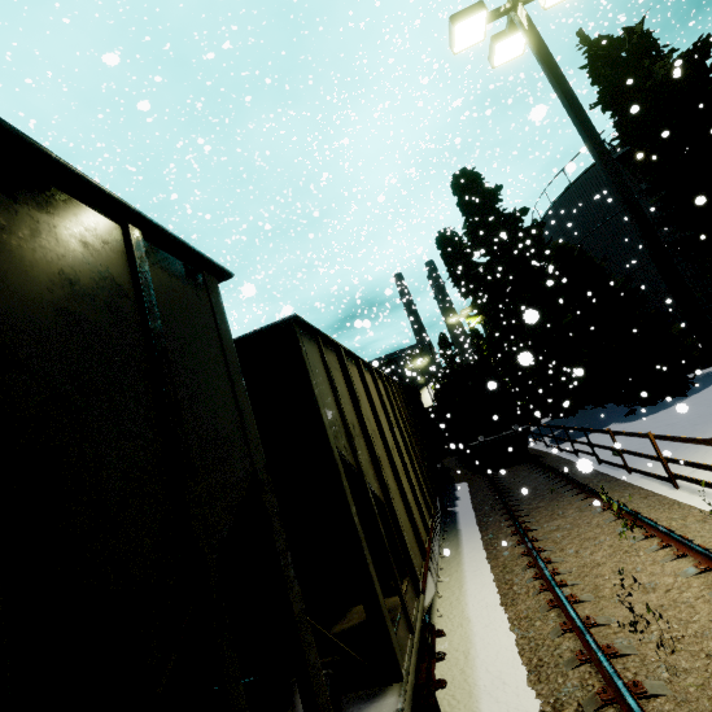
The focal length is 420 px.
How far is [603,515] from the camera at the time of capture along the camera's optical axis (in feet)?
31.6

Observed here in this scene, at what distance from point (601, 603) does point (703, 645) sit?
148 centimetres

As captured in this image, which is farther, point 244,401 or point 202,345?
point 244,401

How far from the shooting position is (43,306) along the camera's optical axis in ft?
3.89

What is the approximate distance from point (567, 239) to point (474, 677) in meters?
26.4

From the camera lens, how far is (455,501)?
54.0 feet

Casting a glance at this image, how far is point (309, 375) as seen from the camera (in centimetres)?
354

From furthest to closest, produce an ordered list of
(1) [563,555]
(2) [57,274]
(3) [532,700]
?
(1) [563,555] → (3) [532,700] → (2) [57,274]

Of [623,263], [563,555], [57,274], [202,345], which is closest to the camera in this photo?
[57,274]

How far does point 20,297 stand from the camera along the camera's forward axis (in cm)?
112

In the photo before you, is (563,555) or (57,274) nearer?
(57,274)

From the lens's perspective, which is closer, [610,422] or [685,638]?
[685,638]

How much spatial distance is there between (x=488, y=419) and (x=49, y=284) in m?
21.9

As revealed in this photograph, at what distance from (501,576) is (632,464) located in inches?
307

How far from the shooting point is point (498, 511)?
503 inches

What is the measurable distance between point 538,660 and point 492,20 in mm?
10423

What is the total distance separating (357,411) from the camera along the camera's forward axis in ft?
16.0

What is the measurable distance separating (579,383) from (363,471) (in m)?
21.5

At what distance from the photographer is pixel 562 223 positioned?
26117 millimetres

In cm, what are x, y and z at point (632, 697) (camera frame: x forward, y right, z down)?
(406, 251, 311)

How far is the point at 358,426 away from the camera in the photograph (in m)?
4.79

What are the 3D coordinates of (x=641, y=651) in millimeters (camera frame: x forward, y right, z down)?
(4958, 3182, 3309)

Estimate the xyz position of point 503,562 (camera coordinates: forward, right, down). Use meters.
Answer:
(8.94, 3.03, 4.26)
